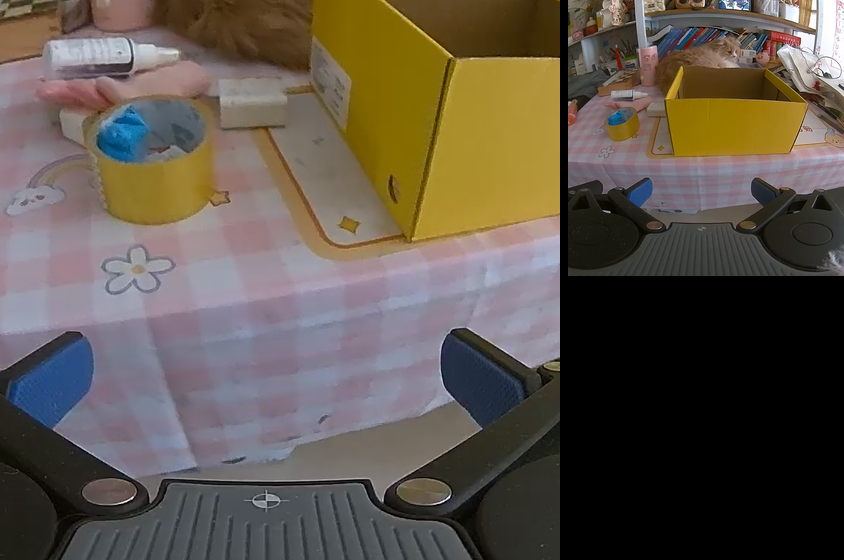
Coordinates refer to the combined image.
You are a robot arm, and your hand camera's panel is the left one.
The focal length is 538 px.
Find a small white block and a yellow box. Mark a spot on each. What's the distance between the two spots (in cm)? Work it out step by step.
Small white block: at (254, 104), depth ≈ 40.2 cm
Yellow box: at (497, 113), depth ≈ 26.6 cm
Offset in the image plane ≈ 13.6 cm
Depth offset = 40.2 − 26.6 = 13.6 cm
Distance = √(offset in the image plane² + depth offset²) = √(13.6² + 13.6²) = 19.2 cm
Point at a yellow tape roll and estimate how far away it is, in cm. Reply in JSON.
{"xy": [152, 169], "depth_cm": 30.5}
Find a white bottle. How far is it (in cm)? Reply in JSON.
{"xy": [106, 56], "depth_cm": 40.8}
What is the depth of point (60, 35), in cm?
54.6
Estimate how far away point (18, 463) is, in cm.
6.5
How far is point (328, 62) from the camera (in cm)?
41.3
